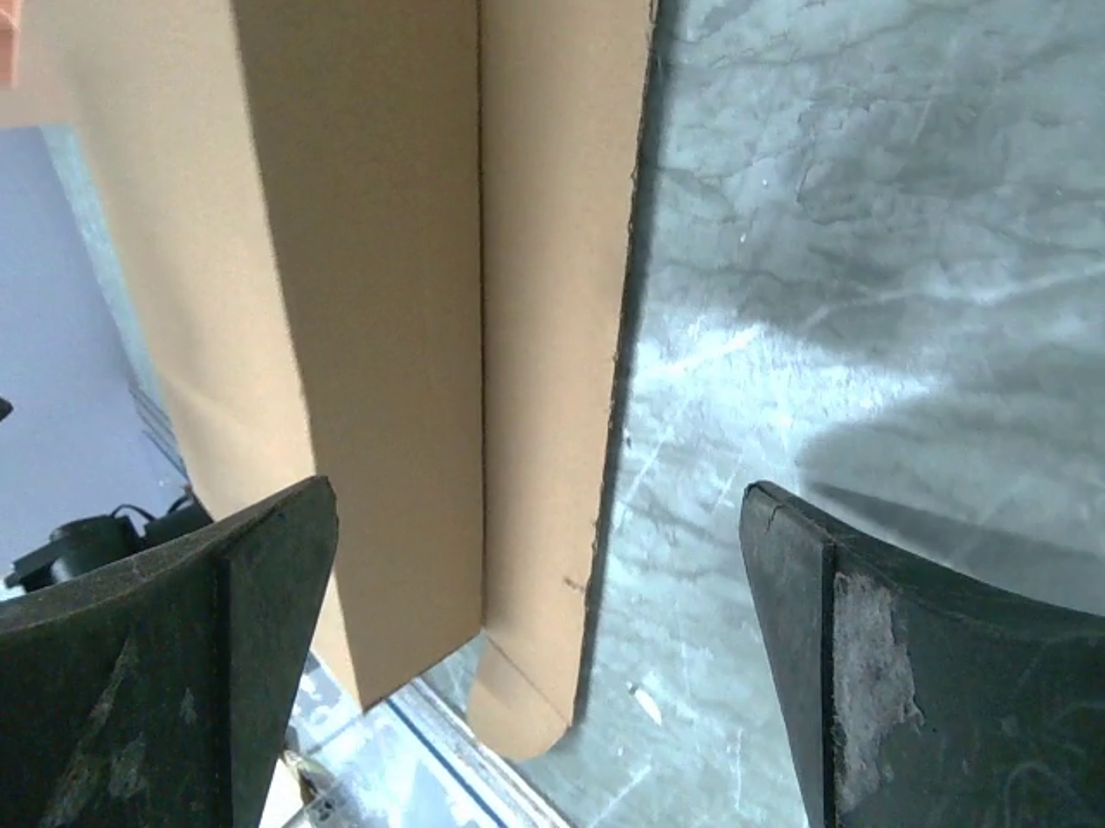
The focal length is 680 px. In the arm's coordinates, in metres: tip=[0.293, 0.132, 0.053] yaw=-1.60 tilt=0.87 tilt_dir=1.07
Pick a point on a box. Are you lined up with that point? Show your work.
Box: at (366, 197)
Spot straight below the gripper: (674, 418)
Error right in the image ~ -0.068 m
Error up in the image ~ 0.050 m
Image right, in the arm's axes = (cos(yaw), sin(yaw)) = (cos(-1.60), sin(-1.60)) = (-0.029, -1.000)
Image up, in the arm's axes = (-sin(yaw), cos(yaw)) = (1.000, -0.029)
Move = error right * image right + error up * image up = -0.068 * (-0.029, -1.000) + 0.050 * (1.000, -0.029) = (0.052, 0.067) m
New position = tip + move = (0.293, 0.132) + (0.052, 0.067) = (0.345, 0.199) m
Length of the move = sqrt(0.052**2 + 0.067**2) = 0.085 m
Lined up (within 0.02 m)? 0.085 >= 0.02, so no
